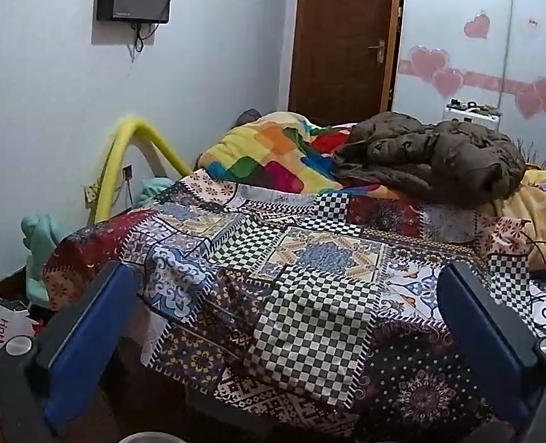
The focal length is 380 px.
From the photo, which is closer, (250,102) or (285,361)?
(285,361)

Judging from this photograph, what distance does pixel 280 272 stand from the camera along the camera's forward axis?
2.471 ft

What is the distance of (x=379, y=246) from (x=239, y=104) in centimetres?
207.0

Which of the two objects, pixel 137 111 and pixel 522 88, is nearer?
pixel 137 111

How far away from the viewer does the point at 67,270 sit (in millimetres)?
752

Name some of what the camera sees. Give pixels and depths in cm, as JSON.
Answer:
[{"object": "patchwork quilt", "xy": [317, 287], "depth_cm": 71.5}]

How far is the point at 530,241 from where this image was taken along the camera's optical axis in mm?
855

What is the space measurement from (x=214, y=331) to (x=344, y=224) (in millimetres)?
440

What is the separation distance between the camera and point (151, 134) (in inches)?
67.58

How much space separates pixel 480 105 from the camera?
2098 mm

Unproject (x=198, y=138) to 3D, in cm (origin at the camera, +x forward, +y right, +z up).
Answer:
(223.8, -45.1, 49.5)

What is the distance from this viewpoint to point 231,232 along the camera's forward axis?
864mm

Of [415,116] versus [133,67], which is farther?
[415,116]

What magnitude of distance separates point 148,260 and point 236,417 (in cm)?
52.6

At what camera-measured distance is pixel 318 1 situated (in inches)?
113.71

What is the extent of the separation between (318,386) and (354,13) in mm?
3047

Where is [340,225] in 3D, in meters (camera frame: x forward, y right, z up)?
(0.943, 0.165, -0.012)

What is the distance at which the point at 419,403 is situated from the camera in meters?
0.567
